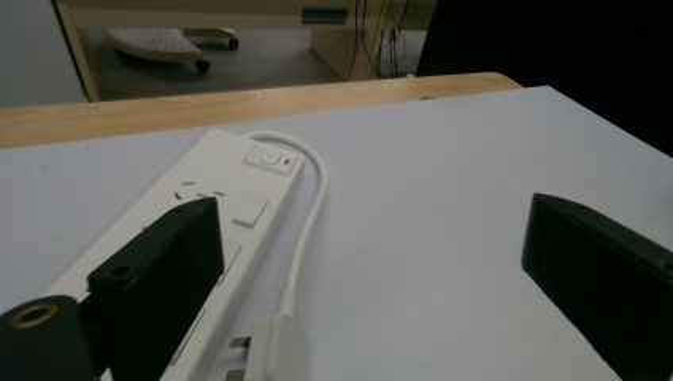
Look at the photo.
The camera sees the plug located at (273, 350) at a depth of 15.9 centimeters.
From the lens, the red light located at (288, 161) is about 27.7 centimeters away.
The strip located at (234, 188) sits 24.7 centimeters from the camera.
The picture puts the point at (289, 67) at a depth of 183.8 centimeters.
